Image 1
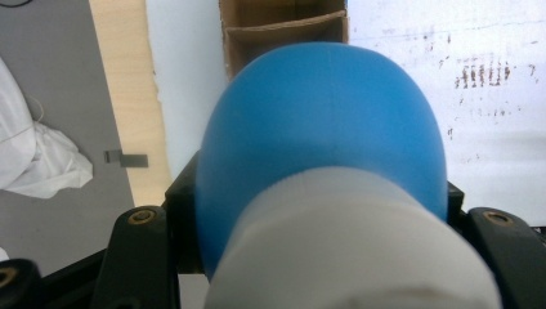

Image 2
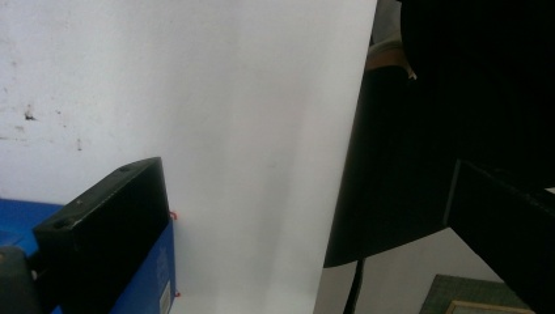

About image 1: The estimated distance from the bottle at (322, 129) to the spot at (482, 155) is 44.3 centimetres.
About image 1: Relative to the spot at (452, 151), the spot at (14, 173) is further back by 69.1 centimetres.
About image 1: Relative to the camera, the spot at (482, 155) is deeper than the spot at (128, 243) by 33.4 centimetres.
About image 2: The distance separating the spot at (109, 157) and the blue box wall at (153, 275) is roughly 10.4 centimetres.
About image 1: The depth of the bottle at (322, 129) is 7.8 centimetres.
